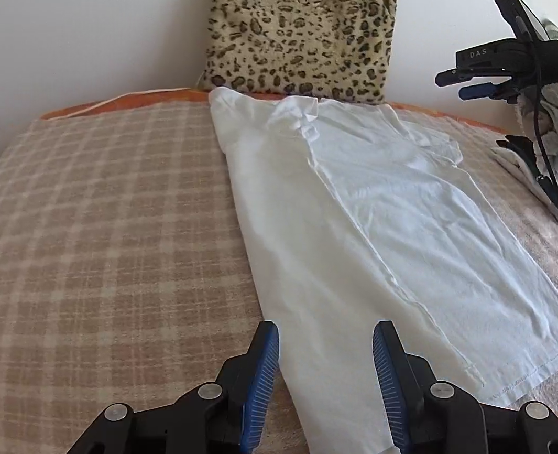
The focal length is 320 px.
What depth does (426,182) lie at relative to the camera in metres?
0.36

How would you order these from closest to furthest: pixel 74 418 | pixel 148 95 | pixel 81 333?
pixel 74 418 → pixel 81 333 → pixel 148 95

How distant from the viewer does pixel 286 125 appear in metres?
0.41

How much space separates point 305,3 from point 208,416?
2.127 ft

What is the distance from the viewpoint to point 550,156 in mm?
210

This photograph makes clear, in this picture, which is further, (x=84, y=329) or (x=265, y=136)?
(x=265, y=136)

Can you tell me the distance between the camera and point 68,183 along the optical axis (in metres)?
0.31

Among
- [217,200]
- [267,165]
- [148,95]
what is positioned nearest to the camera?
[217,200]

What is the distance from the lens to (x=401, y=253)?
0.890 ft

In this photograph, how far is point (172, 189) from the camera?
12.39 inches

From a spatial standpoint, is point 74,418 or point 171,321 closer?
point 74,418

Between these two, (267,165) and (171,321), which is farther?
(267,165)

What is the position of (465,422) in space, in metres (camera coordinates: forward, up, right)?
(0.053, -0.043, 0.040)

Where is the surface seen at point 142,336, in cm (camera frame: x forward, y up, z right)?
(19.3, -7.0, -9.3)

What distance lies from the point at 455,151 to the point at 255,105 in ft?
1.08

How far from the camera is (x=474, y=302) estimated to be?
235 millimetres

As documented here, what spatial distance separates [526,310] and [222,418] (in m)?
0.30

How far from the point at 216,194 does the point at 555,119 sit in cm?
33.1

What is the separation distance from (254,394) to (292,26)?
24.28 inches

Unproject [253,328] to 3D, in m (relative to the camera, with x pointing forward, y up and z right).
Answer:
(0.207, -0.067, -0.018)

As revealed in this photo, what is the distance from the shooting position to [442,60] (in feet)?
2.21

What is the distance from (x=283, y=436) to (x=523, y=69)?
35.8 centimetres

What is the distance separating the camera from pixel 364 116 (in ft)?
1.69
